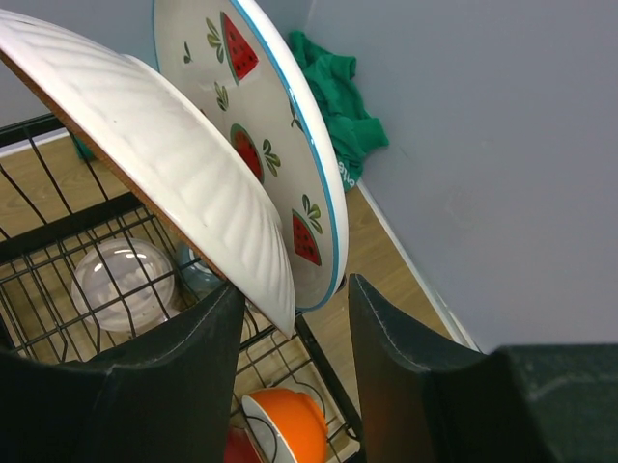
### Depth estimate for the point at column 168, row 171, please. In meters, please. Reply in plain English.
The camera is separated from the point at column 168, row 171 by 0.115m.

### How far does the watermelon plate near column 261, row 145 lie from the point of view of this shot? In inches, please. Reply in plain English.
Looking through the camera, the watermelon plate near column 261, row 145 is about 8.4in away.

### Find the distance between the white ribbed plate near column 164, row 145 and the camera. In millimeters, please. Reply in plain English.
The white ribbed plate near column 164, row 145 has a depth from the camera of 119mm.

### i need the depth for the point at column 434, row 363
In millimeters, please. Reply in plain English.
The distance from the camera to the point at column 434, row 363 is 66mm.

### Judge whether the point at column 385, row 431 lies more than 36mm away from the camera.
yes

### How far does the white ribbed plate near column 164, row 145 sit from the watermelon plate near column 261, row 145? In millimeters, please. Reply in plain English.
The watermelon plate near column 261, row 145 and the white ribbed plate near column 164, row 145 sit about 99mm from each other.

